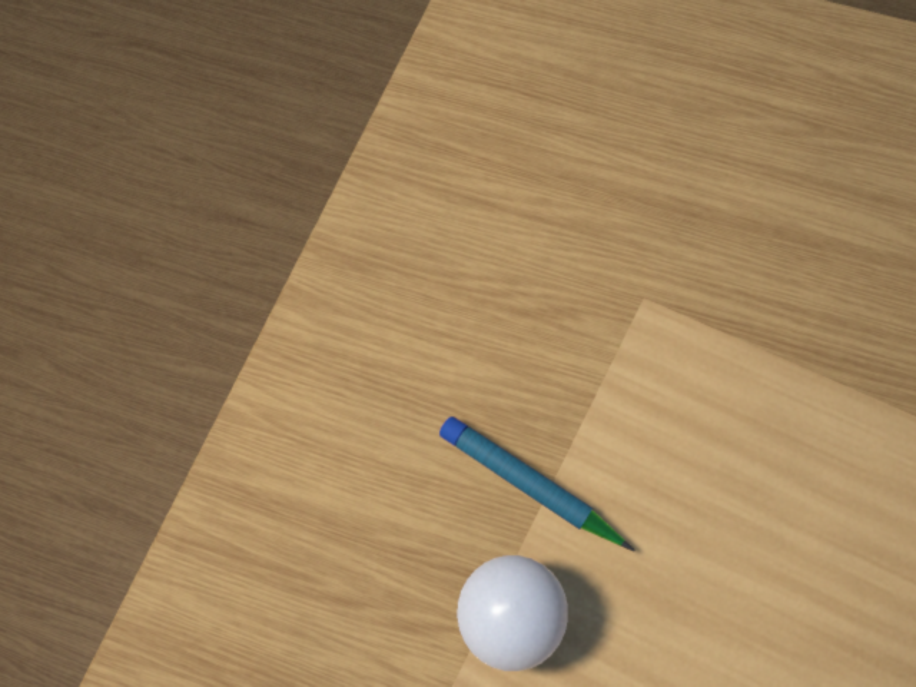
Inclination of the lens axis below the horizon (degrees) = 66
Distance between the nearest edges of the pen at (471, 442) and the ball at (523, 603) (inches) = 1.0
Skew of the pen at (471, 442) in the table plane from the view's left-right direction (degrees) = 36
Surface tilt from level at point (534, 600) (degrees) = 23
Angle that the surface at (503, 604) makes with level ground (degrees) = 10
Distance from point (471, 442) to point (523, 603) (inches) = 3.2
